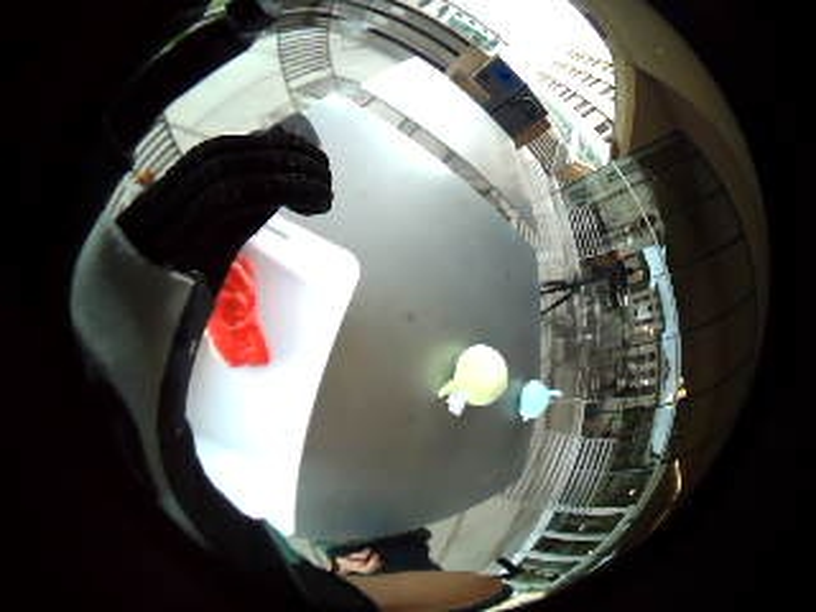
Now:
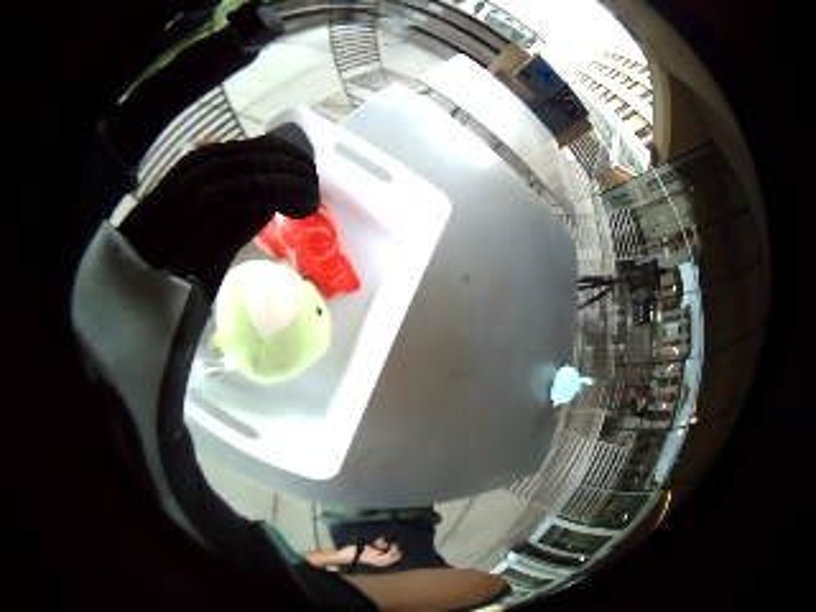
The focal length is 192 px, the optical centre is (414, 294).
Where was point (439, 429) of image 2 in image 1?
[399, 466]
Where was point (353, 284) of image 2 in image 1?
[262, 357]
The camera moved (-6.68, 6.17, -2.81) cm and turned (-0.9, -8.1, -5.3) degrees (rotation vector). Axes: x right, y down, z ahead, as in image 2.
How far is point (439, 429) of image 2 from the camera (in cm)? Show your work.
Match in image 1: (399, 466)
Lens distortion: too large to triangulate
Depth ≈ 32.4 cm
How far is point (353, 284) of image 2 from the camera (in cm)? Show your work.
Match in image 1: (262, 357)
Lens distortion: too large to triangulate
Depth ≈ 21.9 cm
